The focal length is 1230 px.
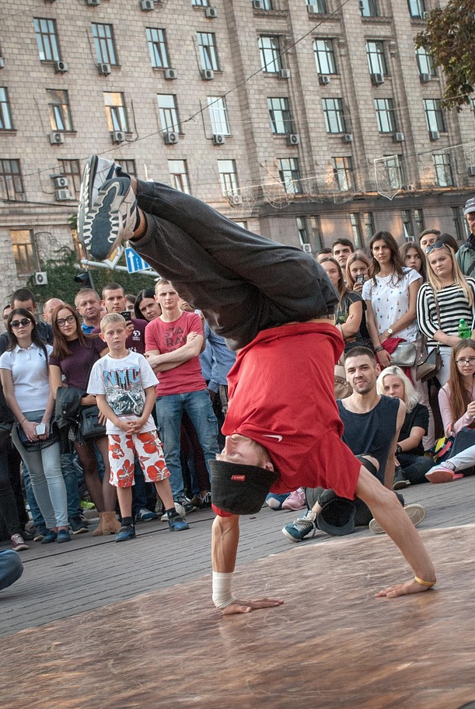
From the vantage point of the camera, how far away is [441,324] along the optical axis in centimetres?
1241

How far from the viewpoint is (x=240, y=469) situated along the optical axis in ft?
18.1

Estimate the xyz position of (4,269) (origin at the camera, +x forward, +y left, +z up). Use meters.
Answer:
(44.36, 8.46, 3.10)

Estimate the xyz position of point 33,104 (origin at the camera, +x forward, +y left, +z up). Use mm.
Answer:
(45728, 7635, 9384)

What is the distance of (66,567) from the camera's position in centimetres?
973

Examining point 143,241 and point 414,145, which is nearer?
point 143,241

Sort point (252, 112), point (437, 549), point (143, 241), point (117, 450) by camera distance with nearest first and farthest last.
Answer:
point (143, 241) → point (437, 549) → point (117, 450) → point (252, 112)

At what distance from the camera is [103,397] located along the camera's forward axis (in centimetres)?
1151

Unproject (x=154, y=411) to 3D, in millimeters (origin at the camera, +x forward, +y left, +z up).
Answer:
(13084, 887, -613)

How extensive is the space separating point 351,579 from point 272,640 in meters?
1.29

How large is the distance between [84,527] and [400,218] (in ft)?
148

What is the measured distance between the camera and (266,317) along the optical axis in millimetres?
5763

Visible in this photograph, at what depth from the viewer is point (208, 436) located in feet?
40.2

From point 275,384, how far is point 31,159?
135 feet

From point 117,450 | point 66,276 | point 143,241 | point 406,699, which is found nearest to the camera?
point 406,699

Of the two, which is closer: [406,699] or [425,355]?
[406,699]

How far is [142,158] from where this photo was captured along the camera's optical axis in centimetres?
4905

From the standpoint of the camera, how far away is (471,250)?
43.5 ft

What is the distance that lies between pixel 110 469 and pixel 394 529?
20.6ft

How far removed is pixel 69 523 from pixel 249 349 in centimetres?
704

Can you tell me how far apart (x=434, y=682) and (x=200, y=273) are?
212 centimetres

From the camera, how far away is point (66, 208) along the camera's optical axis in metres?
46.4

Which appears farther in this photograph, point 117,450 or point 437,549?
point 117,450
